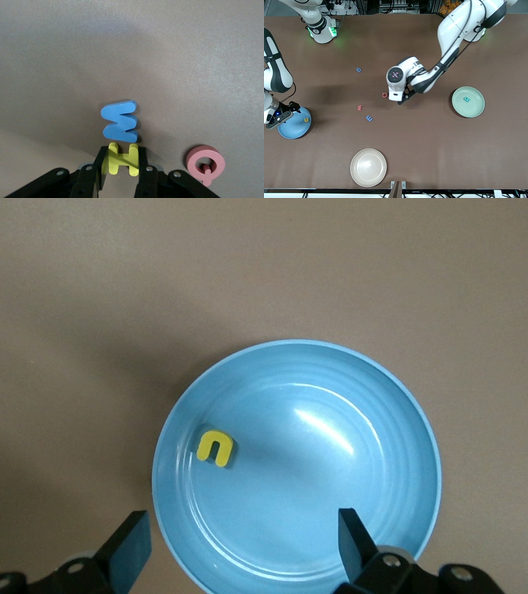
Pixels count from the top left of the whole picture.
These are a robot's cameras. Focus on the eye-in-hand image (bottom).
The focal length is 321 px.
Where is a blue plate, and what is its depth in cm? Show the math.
Pixel: (388, 470)
Edge pixels: (153, 467), (441, 467)
Size in pixels = 441 - 153 = 288 px
Real size: about 19.4 cm
Depth = focal length * real size / size in pixels = 321 * 19.4 / 288 = 21.6 cm
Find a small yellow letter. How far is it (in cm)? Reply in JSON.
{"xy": [223, 438], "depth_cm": 22.8}
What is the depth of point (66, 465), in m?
0.239
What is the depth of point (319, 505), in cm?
23.5
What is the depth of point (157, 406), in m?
0.236
